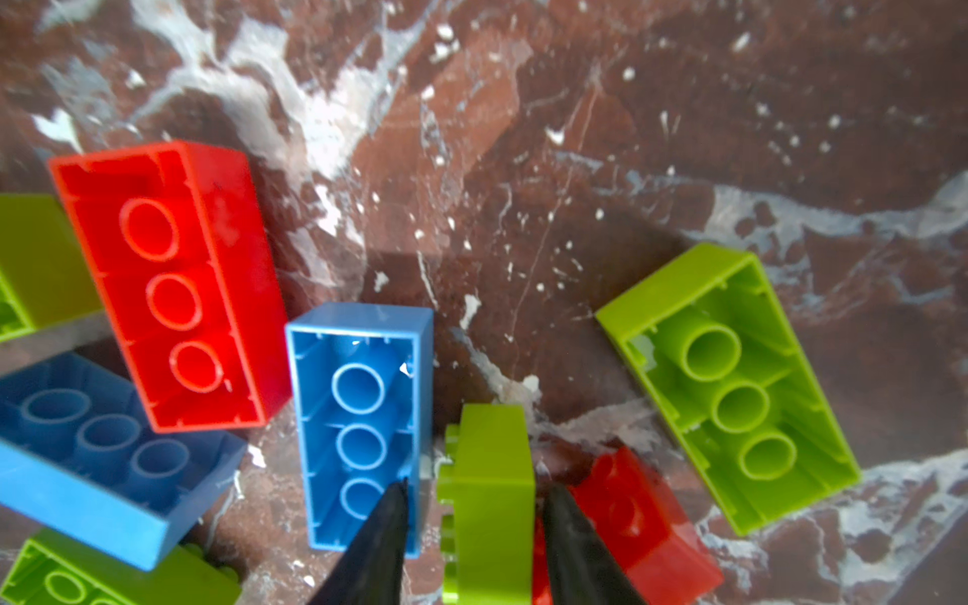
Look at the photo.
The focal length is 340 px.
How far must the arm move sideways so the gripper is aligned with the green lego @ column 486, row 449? right 5mm
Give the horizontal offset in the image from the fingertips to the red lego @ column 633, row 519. right 47mm
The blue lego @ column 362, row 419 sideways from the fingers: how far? left 29mm
